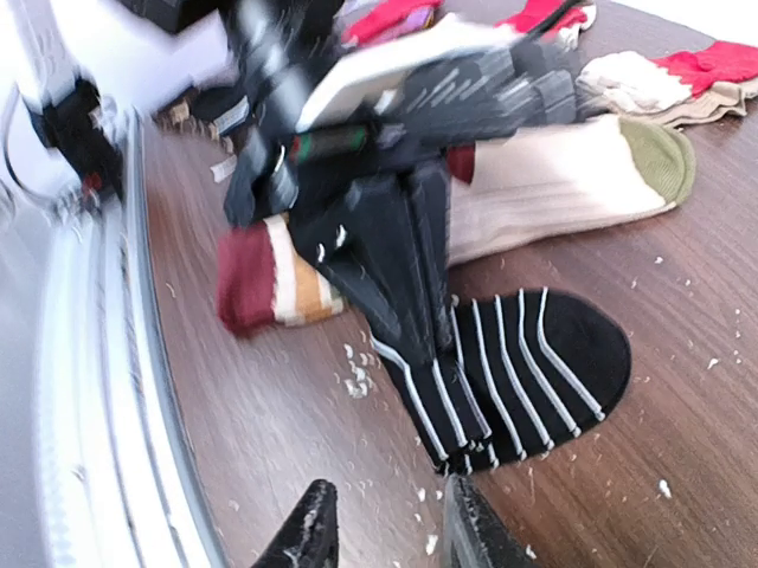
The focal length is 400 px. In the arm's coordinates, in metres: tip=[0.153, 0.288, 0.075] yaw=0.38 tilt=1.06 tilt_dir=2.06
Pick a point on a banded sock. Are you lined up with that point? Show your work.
Banded sock: at (543, 361)
Where the gripper would land, going straight down: (423, 514)
Gap right in the picture ≈ 0.059 m
Gap up in the picture ≈ 0.061 m
Picture right, in the arm's axes = (cos(yaw), sin(yaw)) = (cos(0.38), sin(0.38)) = (0.929, 0.371)
Picture up, in the arm's axes = (-sin(yaw), cos(yaw)) = (-0.371, 0.929)
Move = gap right · picture right + gap up · picture up = 0.059 · (0.929, 0.371) + 0.061 · (-0.371, 0.929) = (0.032, 0.079) m
Goal = tip + move = (0.153, 0.288) + (0.032, 0.079) = (0.185, 0.367) m
Distance to move = √(0.032² + 0.079²) = 0.085 m
Lined up (within 0.02 m)? 0.085 ≥ 0.02, so no
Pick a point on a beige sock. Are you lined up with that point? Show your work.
Beige sock: at (609, 170)
Where the gripper would land, going straight down: (423, 514)
Gap right in the picture ≈ 0.131 m
Gap up in the picture ≈ 0.173 m
Picture right, in the arm's axes = (cos(yaw), sin(yaw)) = (cos(0.38), sin(0.38)) = (0.929, 0.371)
Picture up, in the arm's axes = (-sin(yaw), cos(yaw)) = (-0.371, 0.929)
Move = gap right · picture right + gap up · picture up = 0.131 · (0.929, 0.371) + 0.173 · (-0.371, 0.929) = (0.058, 0.209) m
Goal = tip + move = (0.153, 0.288) + (0.058, 0.209) = (0.211, 0.497) m
Distance to move = √(0.058² + 0.209²) = 0.217 m
Lined up (within 0.02 m)? 0.217 ≥ 0.02, so no
